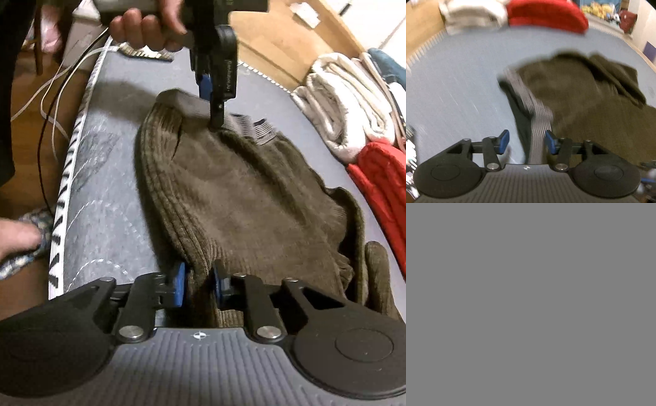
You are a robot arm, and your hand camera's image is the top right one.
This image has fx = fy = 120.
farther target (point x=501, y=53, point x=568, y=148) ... point x=501, y=53
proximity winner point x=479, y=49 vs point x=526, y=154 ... point x=526, y=154
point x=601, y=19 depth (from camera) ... 37.8 inches
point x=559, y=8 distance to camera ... 20.4 inches
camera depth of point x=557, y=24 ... 25.4 inches
